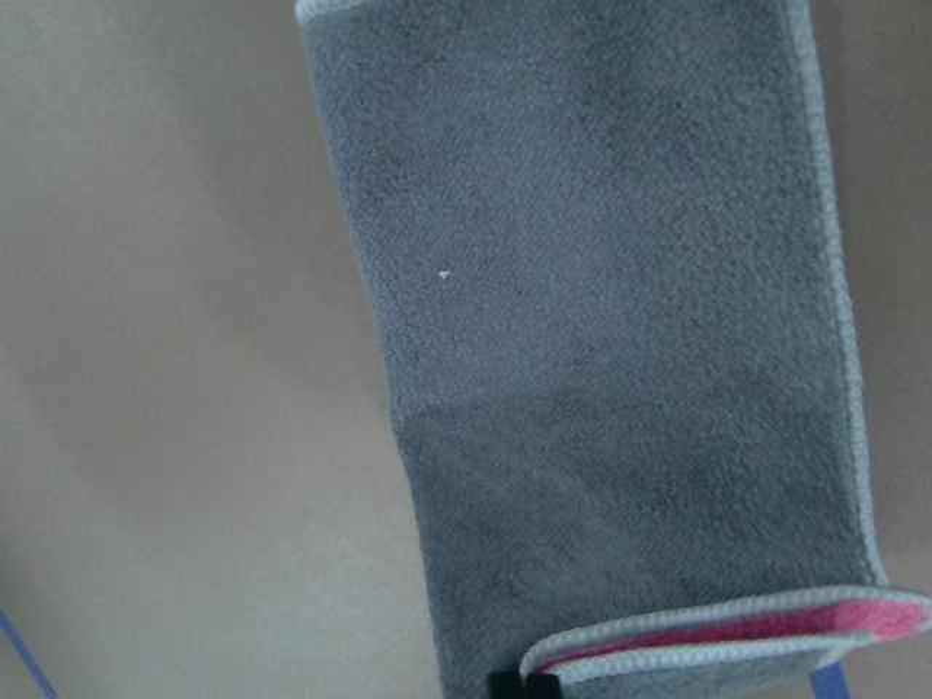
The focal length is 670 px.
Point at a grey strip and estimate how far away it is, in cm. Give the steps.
Pixel: (583, 364)
Endpoints: (387, 374), (845, 279)
Size in pixels = √((845 − 387)² + (374 − 279)²) = 468 px
Physical size ≈ 13.2 cm
Depth = focal length × physical size ÷ size in pixels = 670 × 13.2 ÷ 468 = 18.9 cm
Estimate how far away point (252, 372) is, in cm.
24.7
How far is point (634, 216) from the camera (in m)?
0.179
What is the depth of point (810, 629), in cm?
17.8
